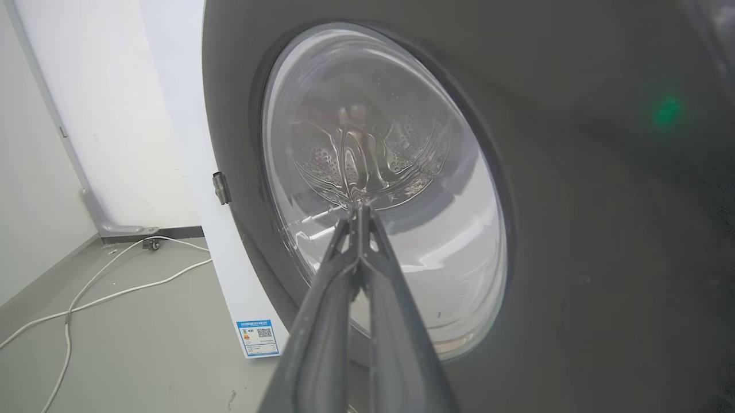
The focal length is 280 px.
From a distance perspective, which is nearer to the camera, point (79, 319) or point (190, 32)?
point (190, 32)

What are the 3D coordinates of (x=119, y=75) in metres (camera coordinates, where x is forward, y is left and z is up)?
(0.848, 0.774, 0.391)

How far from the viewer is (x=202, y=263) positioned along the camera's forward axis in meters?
0.989

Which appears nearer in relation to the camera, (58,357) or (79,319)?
(58,357)

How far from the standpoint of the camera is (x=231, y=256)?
0.497 m

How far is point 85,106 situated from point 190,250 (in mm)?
591

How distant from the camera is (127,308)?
2.655 ft

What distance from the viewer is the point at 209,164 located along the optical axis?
41.8cm

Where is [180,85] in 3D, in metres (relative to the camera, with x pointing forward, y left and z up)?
(0.370, 0.249, 0.153)

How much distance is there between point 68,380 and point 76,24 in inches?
38.40

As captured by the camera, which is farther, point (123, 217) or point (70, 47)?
point (123, 217)

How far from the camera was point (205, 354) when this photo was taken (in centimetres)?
66.5

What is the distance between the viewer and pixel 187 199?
3.444 ft

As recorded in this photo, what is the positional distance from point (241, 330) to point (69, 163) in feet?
3.140

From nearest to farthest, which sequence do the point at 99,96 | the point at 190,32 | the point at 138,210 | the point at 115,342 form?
the point at 190,32
the point at 115,342
the point at 99,96
the point at 138,210

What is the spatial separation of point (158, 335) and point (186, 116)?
2.137 feet

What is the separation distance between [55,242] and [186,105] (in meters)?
0.979

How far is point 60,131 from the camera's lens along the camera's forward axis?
90.5cm

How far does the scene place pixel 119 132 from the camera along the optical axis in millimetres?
924

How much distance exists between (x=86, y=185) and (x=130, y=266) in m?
0.345

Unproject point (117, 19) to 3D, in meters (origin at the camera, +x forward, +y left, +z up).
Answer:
(0.781, 0.729, 0.532)

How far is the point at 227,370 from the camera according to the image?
0.627 metres

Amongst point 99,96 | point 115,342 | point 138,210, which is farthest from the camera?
point 138,210
